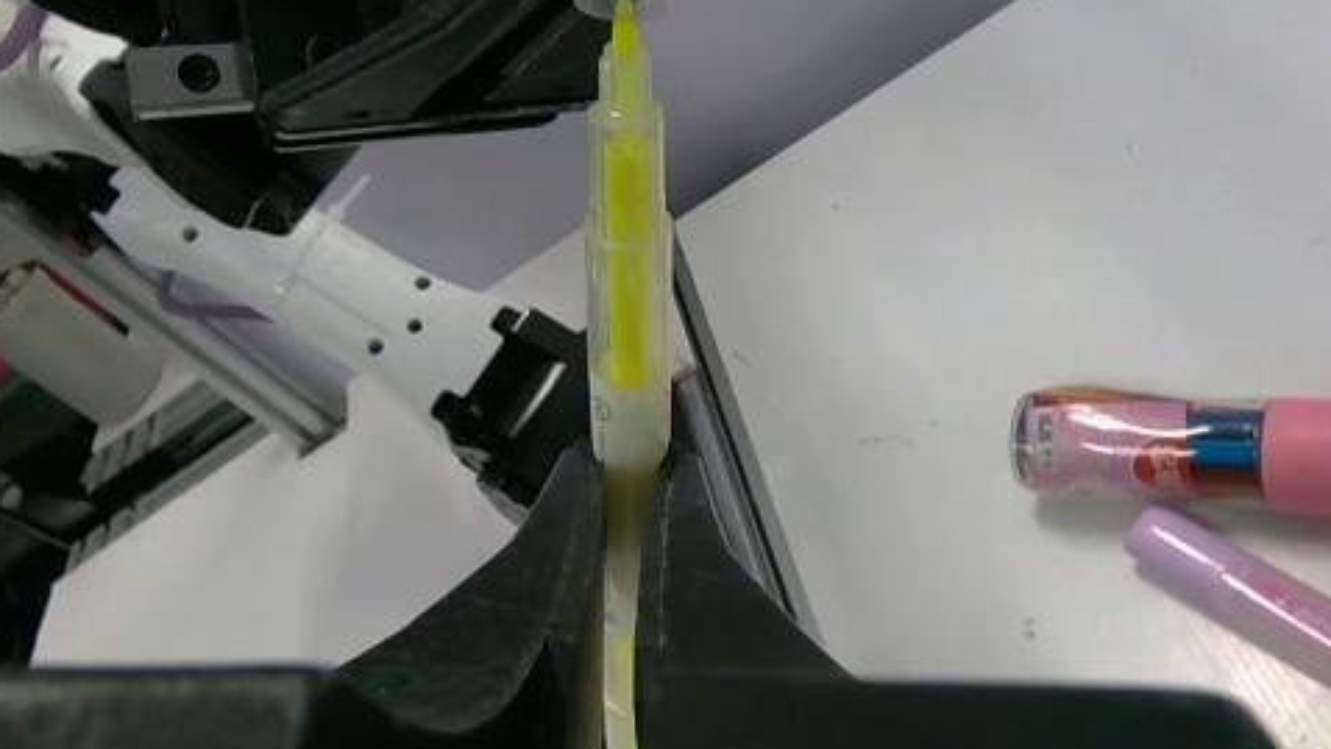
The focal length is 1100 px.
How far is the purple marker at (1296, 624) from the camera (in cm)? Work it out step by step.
Actual span ~ 2.6 cm
Edges: (1279, 655), (1316, 590)
Apparent span = sqrt((1316 - 1279)**2 + (655 - 590)**2) = 75 px
Distance = focal length * actual span / apparent span = 1100 * 2.6 / 75 = 38.1 cm
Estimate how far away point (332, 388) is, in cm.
83.1
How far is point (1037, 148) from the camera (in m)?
0.603
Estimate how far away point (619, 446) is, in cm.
13.2
